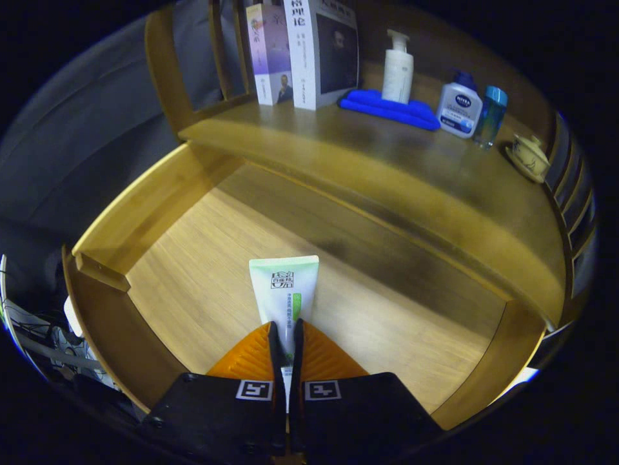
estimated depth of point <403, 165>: 15.7 cm.
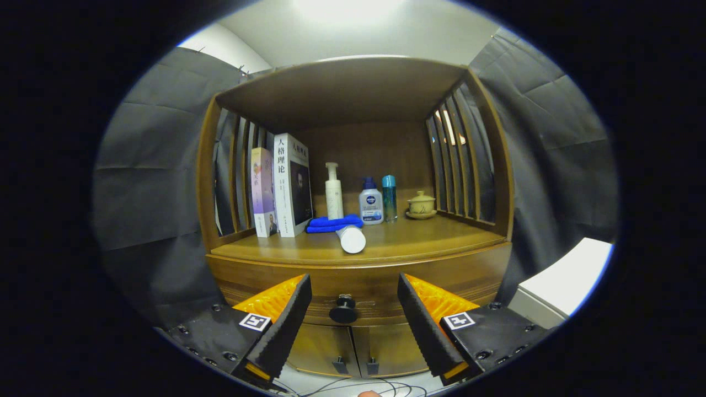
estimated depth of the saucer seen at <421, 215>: 46.4 cm.
